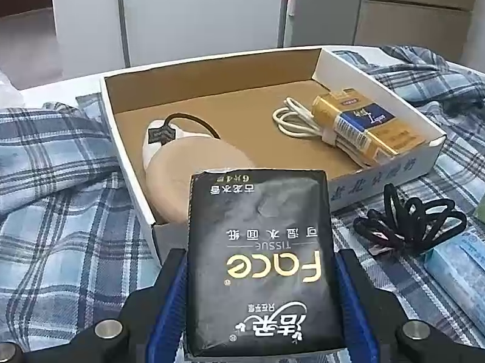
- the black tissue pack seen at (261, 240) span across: 0.044 m
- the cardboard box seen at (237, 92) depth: 0.372 m
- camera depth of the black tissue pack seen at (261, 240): 0.113 m
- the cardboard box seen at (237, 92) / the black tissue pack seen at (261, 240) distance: 0.277 m
